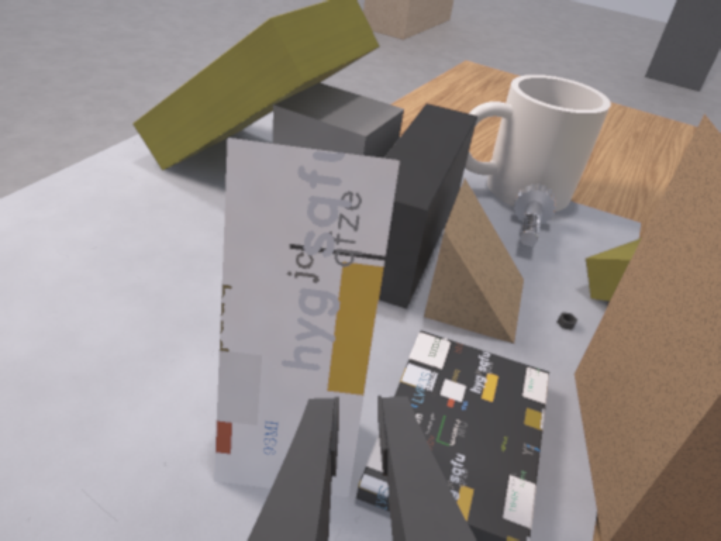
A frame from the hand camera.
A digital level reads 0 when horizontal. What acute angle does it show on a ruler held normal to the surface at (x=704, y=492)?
0°.
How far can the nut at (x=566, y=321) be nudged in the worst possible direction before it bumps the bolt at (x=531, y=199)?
6 centimeters.
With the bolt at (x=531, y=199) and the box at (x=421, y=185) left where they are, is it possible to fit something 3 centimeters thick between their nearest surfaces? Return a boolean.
True
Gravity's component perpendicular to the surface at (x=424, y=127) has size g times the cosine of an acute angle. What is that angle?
0°.
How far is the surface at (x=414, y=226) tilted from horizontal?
90°.
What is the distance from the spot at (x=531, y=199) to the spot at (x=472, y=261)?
13 centimeters.
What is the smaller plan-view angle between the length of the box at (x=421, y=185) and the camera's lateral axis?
70°.
